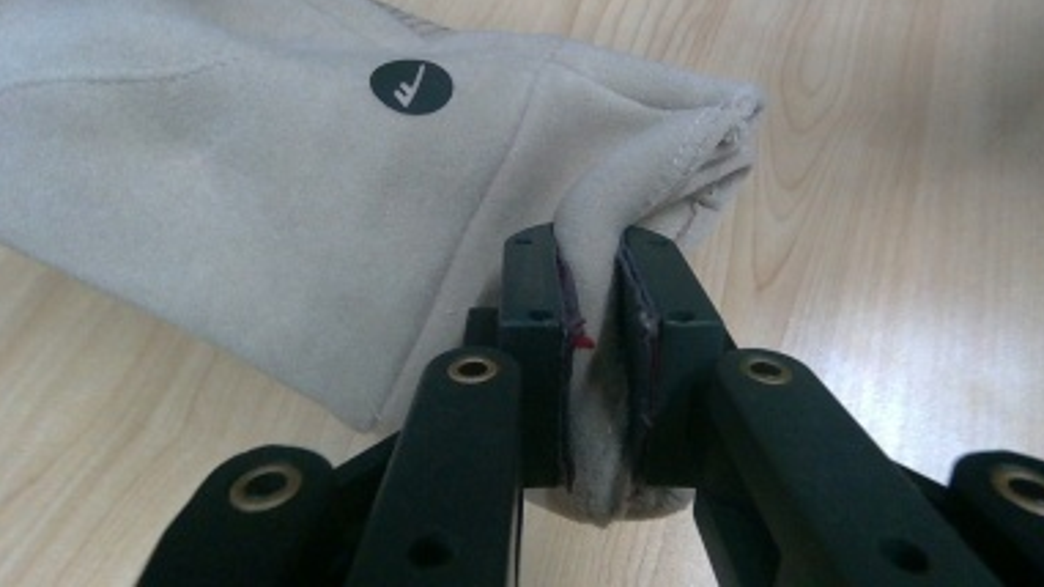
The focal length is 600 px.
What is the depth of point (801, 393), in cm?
6.7
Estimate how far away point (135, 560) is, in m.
0.193
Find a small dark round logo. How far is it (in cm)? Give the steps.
Pixel: (409, 83)
Edge pixels: (374, 87), (450, 87)
Size in the image = 450 - 374 = 76 px
True size ≈ 1.7 cm
Depth = focal length × true size / size in the image = 600 × 1.7 / 76 = 13.4 cm
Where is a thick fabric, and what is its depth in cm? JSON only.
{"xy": [289, 201], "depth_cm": 11.7}
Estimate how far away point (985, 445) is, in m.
0.182
